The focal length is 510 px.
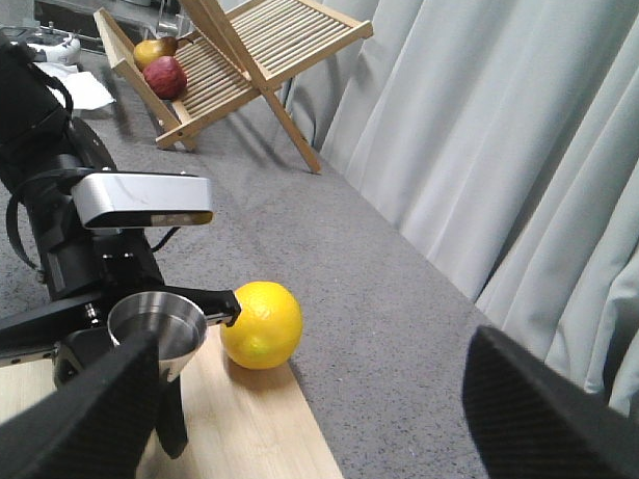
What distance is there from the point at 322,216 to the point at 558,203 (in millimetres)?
328

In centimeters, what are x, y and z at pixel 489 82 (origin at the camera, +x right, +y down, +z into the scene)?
(24.1, -22.2, 71.8)

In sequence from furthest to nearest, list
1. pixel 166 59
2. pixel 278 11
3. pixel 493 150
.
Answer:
pixel 278 11 → pixel 166 59 → pixel 493 150

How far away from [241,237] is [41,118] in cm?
32.0

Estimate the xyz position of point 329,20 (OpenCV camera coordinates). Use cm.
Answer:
(1.8, -38.0, 87.7)

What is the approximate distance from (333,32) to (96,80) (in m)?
0.45

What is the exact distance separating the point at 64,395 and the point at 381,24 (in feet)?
2.89

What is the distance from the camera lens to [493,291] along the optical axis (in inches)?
26.17

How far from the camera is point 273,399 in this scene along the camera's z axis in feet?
1.29

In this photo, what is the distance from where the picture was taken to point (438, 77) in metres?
0.75

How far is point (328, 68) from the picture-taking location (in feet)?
3.24

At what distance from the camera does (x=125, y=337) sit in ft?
0.85

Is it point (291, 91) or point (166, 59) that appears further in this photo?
point (291, 91)

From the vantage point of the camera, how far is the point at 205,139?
898mm

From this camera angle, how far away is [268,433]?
1.199 ft

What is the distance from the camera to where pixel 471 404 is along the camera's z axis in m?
0.11

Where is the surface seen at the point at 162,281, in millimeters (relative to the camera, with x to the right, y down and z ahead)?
(-96, 25, 314)

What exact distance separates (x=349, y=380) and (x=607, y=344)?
0.27m

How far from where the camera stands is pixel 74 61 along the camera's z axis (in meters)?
1.00

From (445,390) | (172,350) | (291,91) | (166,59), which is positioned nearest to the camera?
(172,350)

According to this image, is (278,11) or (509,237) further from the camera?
(278,11)

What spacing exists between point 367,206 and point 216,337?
491 mm

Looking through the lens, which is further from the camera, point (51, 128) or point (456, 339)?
point (456, 339)
